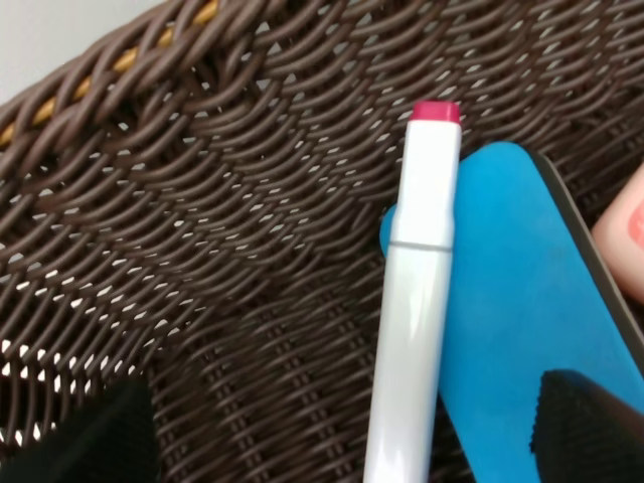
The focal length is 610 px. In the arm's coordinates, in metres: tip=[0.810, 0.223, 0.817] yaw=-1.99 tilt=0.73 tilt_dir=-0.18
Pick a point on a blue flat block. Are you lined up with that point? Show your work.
Blue flat block: pixel (513, 303)
Where the gripper would land, going straight down: (364, 400)
Error right in the picture ≈ 0.037 m
Error up in the picture ≈ 0.022 m
Picture right, in the arm's axes = (cos(yaw), sin(yaw)) = (cos(-1.99), sin(-1.99)) = (-0.407, -0.913)
Picture up, in the arm's axes = (-sin(yaw), cos(yaw)) = (0.913, -0.407)
Move = error right · picture right + error up · picture up = 0.037 · (-0.407, -0.913) + 0.022 · (0.913, -0.407) = (0.005, -0.043) m
New position = tip + move = (0.810, 0.223) + (0.005, -0.043) = (0.815, 0.180) m
Distance to move = √(0.005² + (-0.043)²) = 0.043 m
Lined up (within 0.02 m)? 0.043 ≥ 0.02, so no
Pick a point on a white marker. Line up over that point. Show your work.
White marker: pixel (418, 303)
Where the gripper would land, going straight down: (364, 400)
Error right in the picture ≈ 0.014 m
Error up in the picture ≈ 0.022 m
Picture right, in the arm's axes = (cos(yaw), sin(yaw)) = (cos(-1.99), sin(-1.99)) = (-0.407, -0.913)
Picture up, in the arm's axes = (-sin(yaw), cos(yaw)) = (0.913, -0.407)
Move = error right · picture right + error up · picture up = 0.014 · (-0.407, -0.913) + 0.022 · (0.913, -0.407) = (0.014, -0.022) m
New position = tip + move = (0.810, 0.223) + (0.014, -0.022) = (0.824, 0.201) m
Distance to move = √(0.014² + (-0.022)²) = 0.026 m
Lined up before moving (within 0.02 m)? 0.026 ≥ 0.02, so no
